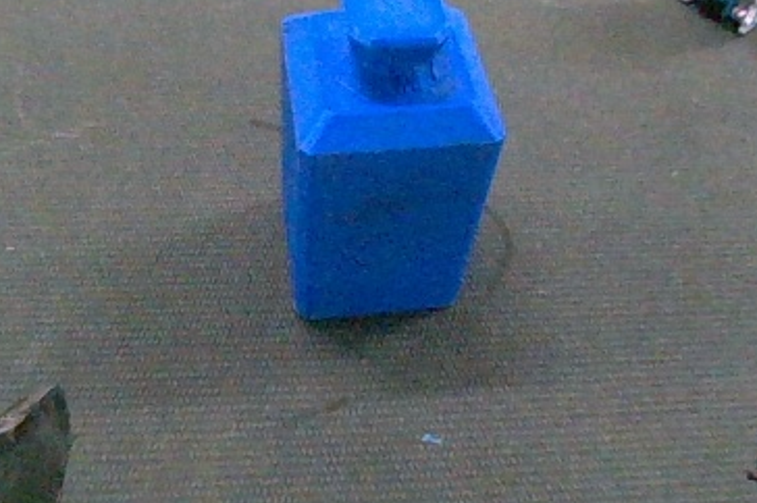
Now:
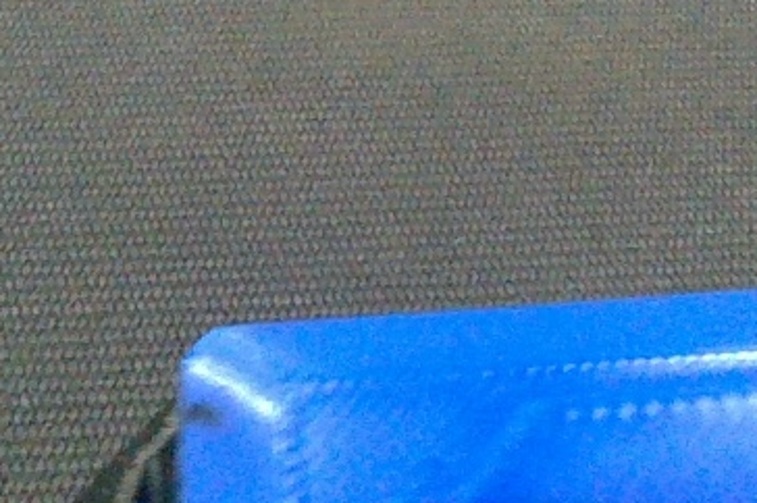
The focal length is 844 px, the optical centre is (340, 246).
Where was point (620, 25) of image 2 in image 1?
[461, 6]
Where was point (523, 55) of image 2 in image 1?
hidden
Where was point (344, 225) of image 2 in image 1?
hidden
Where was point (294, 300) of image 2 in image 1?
hidden
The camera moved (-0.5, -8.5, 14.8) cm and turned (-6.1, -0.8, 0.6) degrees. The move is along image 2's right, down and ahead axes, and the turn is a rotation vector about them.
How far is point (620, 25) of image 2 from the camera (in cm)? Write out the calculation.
Same point in image 1: (461, 6)
Lens distortion: small
With the camera's turn undone = (461, 6) rotated by (6.1, 0.8, -0.6) degrees = (475, -97)
Parallax in x = 475 - 620 = -145 px
Pixels from centre = 475 - 340 = 135 px
Depth = (focal length * move right - pixels from centre * move ahead) / parallax = (844 * (-0.5) - 135 * 14.8) / (-145) = (-422 - 1998) / (-145) = -2420 / (-145) = 16.7 cm
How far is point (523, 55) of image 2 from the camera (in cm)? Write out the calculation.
Same point in image 1: hidden, so can't triangulate
Depth by eye ~ 16.1 cm
